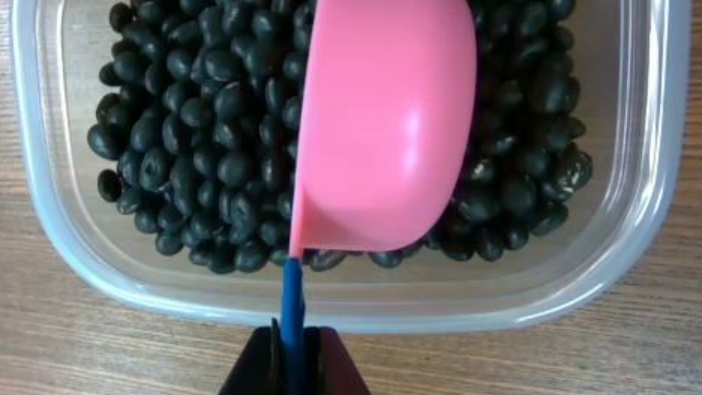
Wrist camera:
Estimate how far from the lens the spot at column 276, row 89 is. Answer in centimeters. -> about 13 cm
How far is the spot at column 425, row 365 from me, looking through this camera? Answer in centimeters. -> about 20 cm
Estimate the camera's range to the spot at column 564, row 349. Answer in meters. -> about 0.20 m
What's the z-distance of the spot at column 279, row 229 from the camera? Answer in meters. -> about 0.13 m
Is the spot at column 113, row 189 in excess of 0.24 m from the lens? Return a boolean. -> false
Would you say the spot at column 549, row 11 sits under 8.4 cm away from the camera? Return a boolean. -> false
